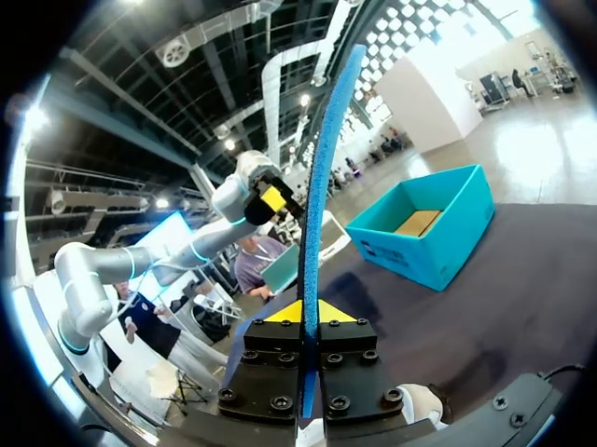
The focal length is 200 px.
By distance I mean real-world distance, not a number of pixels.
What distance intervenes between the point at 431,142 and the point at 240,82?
6069mm

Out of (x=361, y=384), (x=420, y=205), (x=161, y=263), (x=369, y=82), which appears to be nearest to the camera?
(x=361, y=384)

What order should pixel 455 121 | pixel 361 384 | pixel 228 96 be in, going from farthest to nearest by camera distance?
pixel 228 96 > pixel 455 121 > pixel 361 384

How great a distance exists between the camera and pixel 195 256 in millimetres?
558

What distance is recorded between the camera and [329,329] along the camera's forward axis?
80mm

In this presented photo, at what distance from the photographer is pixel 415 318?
312mm

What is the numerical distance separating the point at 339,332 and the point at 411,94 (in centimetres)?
645.5

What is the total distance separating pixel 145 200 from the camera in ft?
15.942

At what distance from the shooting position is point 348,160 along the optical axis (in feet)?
23.458

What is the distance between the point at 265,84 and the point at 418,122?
15.693 ft

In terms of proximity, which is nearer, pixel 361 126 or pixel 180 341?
pixel 180 341

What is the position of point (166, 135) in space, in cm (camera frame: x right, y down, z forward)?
(-436.8, -282.0, 421.3)

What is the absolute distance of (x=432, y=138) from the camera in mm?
4629

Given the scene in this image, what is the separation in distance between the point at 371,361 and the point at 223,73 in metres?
5.930

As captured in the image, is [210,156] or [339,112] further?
[210,156]

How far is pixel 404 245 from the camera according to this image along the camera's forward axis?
13.95 inches

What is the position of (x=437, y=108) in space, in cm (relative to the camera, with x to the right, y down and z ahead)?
(343.4, -331.2, 381.6)

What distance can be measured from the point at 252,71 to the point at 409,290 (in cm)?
647.7

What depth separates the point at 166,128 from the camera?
396.4 cm

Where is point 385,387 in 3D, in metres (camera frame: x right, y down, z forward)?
(0.025, 0.055, 0.047)

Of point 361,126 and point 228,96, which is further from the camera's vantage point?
point 361,126

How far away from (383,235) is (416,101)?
6097 millimetres

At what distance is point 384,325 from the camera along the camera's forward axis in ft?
1.158
